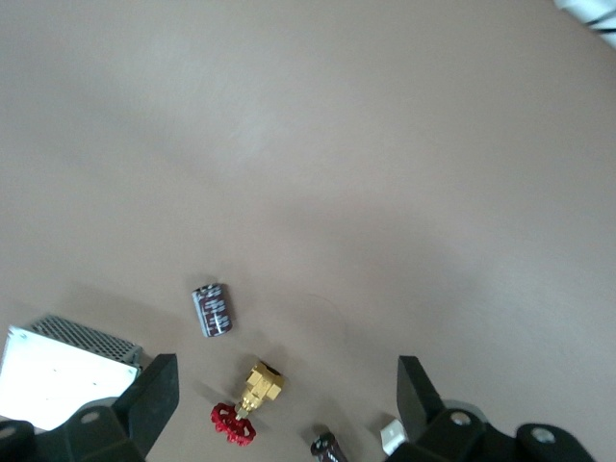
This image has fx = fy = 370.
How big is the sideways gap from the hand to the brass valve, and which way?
4.9 cm left.
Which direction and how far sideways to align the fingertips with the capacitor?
8.5 cm left.
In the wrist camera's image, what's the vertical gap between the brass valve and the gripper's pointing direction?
12.0 cm down.
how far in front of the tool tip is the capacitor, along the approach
19.8 cm.
